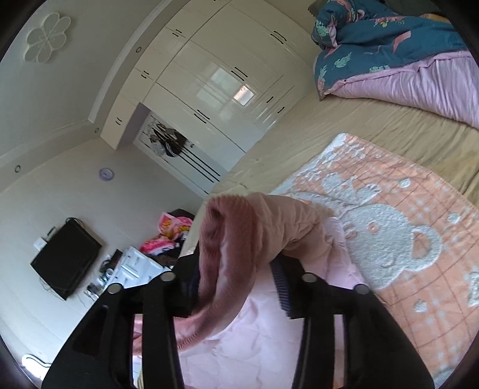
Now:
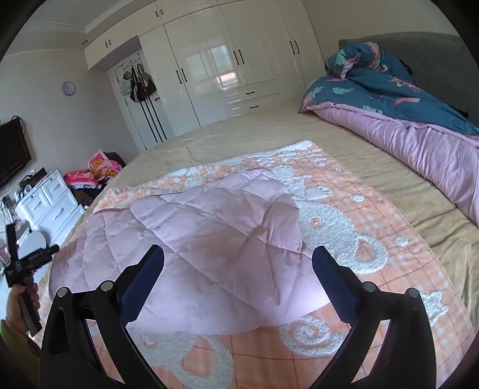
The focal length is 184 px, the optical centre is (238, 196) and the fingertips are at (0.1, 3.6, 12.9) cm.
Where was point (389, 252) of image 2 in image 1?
[442, 238]
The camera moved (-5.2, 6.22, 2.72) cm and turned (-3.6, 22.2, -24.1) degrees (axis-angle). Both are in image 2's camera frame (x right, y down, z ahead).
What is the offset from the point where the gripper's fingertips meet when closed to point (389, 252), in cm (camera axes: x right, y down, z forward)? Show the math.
Same point in image 1: (442, 238)
Lens distortion: too large to triangulate
Depth ≈ 19.6 cm
Right of the camera ≈ 22.5 cm
Down from the camera ≈ 8.4 cm
From the fingertips = (right, down, depth) - fingertips = (22.5, 8.4, 19.6) - (0.1, 3.6, 12.9) = (22.4, 4.8, 6.7) cm
Would closing now pinch that exact spot? no
